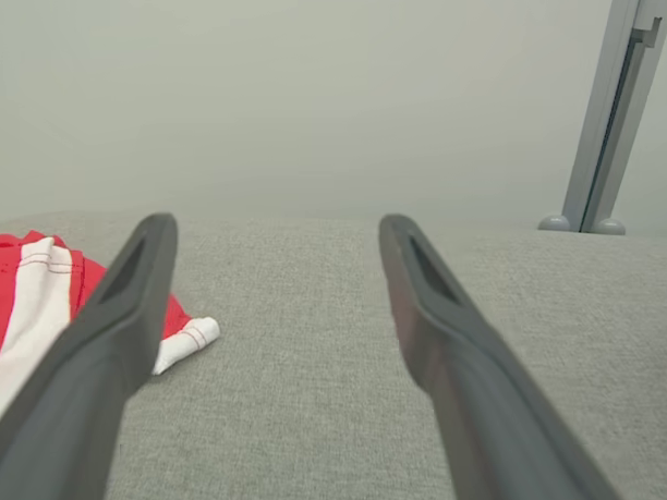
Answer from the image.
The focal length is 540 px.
How much distance lies between the surface at column 238, row 377 and the surface at column 448, row 242, point to point?
A: 84 cm
B: 163 cm
C: 43 cm
D: 22 cm
=> D: 22 cm
How much distance lies between the surface at column 596, row 207 and the surface at column 595, row 280, point to point?
A: 41 cm
B: 62 cm
=> A: 41 cm
How much distance lies between the surface at column 5, row 357 and the surface at column 501, row 271, point to point?
A: 31 cm
B: 7 cm
C: 15 cm
D: 3 cm
=> A: 31 cm
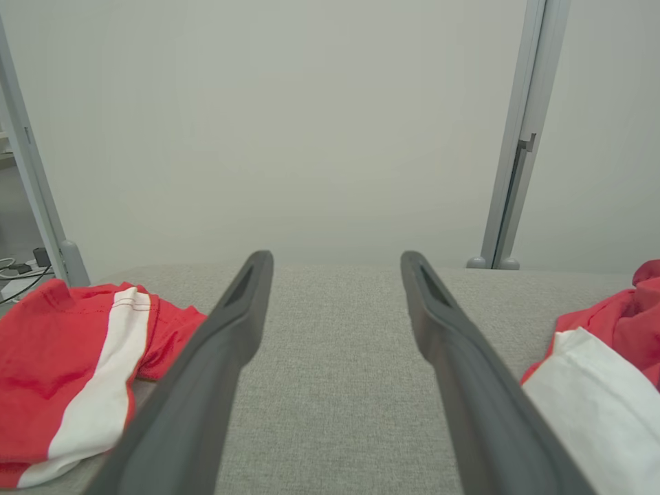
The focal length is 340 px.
How much distance lies between the surface at column 370, row 445 and the surface at column 153, row 30, point to point?
A: 144 cm
B: 74 cm
C: 38 cm
=> B: 74 cm
How much distance lies between the surface at column 57, row 182 and the surface at column 457, row 42, point to point?
A: 343 cm
B: 174 cm
C: 88 cm
=> C: 88 cm
How much distance lies between the surface at column 325, row 434 and the surface at column 319, row 377, point to point?
A: 5 cm
B: 2 cm
=> A: 5 cm
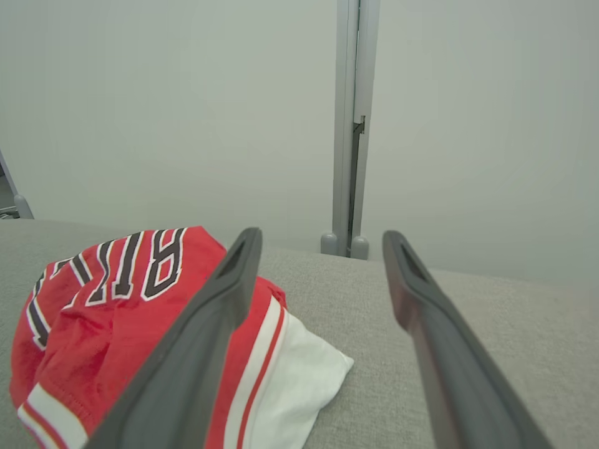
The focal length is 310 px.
How much distance lies between the surface at column 391, row 362 and the surface at column 58, row 103, point to point?
A: 93 cm
B: 48 cm
=> A: 93 cm
How much distance lies between the surface at column 423, row 132 and the surface at column 130, row 98, point to point?
A: 13 cm
B: 63 cm
C: 22 cm
D: 37 cm
=> B: 63 cm
How much distance lies between the surface at column 264, row 173 and the surface at column 218, row 312, point to point?
A: 28 cm
B: 61 cm
=> B: 61 cm
